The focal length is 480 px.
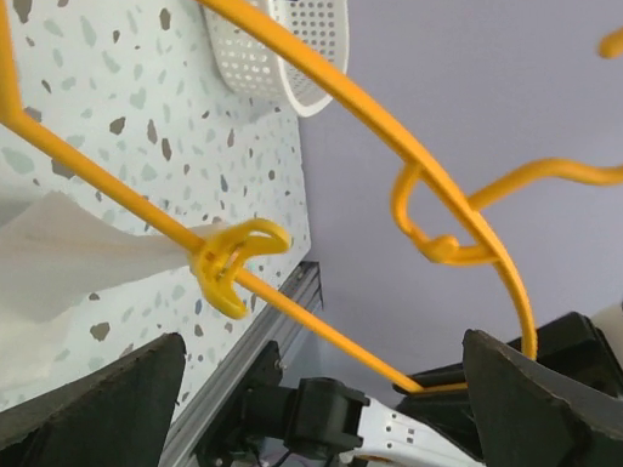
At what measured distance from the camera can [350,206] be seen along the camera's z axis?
0.77 m

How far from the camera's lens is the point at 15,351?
0.31 m

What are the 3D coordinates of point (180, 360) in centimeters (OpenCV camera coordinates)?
(-4.0, 3.9, 14.5)

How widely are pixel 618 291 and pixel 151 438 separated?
0.75 meters

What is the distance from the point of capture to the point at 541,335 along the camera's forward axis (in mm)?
280

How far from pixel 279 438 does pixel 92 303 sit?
0.995 ft

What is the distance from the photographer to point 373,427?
0.52m

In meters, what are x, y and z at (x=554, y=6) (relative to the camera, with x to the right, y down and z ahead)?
(0.296, -0.277, 0.563)

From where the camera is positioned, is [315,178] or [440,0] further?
[315,178]

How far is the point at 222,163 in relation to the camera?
53.6 centimetres

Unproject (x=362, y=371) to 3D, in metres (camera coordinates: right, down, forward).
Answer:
(0.099, 0.268, 0.901)

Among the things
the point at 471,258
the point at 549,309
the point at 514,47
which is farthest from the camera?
the point at 549,309

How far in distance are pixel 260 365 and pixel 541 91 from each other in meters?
0.52

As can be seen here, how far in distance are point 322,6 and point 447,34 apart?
0.550 feet

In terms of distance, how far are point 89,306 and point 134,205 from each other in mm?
234

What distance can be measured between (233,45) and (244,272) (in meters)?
0.35

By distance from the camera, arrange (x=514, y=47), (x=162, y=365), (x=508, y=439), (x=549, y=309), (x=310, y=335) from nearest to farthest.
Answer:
(x=508, y=439) → (x=162, y=365) → (x=514, y=47) → (x=549, y=309) → (x=310, y=335)

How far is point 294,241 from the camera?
0.74 metres

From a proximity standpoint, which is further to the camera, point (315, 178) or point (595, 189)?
point (315, 178)

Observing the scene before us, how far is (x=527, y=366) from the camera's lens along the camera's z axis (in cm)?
10.3

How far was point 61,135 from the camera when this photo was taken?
34.1 centimetres

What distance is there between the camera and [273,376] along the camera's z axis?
65.6cm

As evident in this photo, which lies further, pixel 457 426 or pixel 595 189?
pixel 595 189
